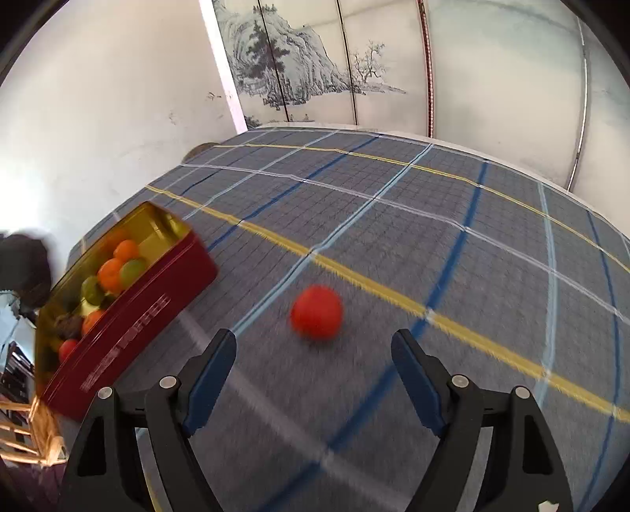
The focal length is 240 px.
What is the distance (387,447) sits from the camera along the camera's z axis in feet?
0.316

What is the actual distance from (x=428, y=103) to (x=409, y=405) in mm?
807

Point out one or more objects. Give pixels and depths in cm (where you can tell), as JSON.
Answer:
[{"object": "small red fruit", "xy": [68, 349]}, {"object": "red round fruit", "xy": [317, 313], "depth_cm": 13.7}]

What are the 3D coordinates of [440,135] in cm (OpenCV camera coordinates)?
(40.5, -42.5, 61.9)

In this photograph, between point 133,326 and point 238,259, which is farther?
point 238,259

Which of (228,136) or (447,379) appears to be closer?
(447,379)

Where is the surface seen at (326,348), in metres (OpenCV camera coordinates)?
(0.008, 0.050, 0.144)

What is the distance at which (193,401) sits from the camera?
0.206ft

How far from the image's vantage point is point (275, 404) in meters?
0.124

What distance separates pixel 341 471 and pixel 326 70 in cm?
132.4

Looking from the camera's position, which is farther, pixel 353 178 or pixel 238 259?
pixel 353 178

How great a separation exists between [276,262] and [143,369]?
148 millimetres

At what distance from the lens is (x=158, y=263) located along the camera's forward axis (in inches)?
6.23

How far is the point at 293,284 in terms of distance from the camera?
0.606 ft

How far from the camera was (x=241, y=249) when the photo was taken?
8.95 inches

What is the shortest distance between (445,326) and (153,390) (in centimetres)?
16.0

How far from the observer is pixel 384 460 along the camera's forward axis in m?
0.091

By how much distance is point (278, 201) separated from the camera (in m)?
0.278
